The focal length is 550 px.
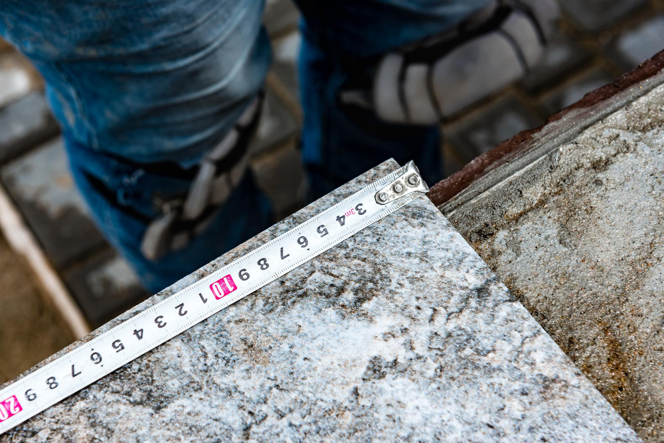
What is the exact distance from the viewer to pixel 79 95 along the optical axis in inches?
46.8

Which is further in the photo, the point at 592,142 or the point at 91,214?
the point at 91,214

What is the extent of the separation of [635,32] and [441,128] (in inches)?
34.4

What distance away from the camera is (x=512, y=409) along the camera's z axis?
75 centimetres

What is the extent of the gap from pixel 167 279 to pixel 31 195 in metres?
0.77

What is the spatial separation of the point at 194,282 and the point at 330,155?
1.02 metres

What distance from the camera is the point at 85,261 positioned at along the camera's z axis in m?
1.97

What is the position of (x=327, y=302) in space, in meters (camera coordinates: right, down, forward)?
(-0.01, 0.12, 0.84)

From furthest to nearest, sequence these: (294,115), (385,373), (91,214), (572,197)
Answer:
(294,115)
(91,214)
(572,197)
(385,373)

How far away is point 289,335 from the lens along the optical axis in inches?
32.3

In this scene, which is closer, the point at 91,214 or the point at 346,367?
the point at 346,367

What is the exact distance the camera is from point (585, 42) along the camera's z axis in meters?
2.18

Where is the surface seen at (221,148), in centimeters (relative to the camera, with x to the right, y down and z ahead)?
(-29, -19, 144)

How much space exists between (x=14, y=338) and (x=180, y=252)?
2.47 ft

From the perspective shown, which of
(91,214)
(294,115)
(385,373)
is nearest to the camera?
(385,373)

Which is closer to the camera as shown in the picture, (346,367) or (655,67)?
(346,367)

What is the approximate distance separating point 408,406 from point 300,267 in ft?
0.86

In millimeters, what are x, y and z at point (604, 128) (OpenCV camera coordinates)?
(488, -167, 990)

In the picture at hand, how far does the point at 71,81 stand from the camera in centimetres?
115

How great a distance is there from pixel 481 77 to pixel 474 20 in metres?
0.15

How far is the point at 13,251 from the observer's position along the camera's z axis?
1.98 meters

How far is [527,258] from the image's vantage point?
0.92 meters

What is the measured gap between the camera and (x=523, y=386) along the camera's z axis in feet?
2.49
